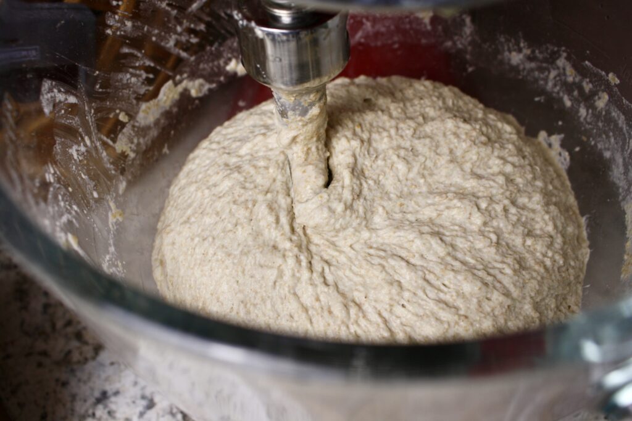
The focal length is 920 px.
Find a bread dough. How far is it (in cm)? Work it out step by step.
Pixel: (376, 222)
Edge pixels: (158, 225), (582, 222)
Apparent span = sqrt((582 - 158)^2 + (225 - 222)^2) = 424 px
Physical span ≈ 17.0 cm
Distance from the camera = focal length * physical span / apparent span = 920 * 17.0 / 424 = 36.9 cm
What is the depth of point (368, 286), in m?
0.352
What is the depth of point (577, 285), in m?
0.378
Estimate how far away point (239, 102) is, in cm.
45.1
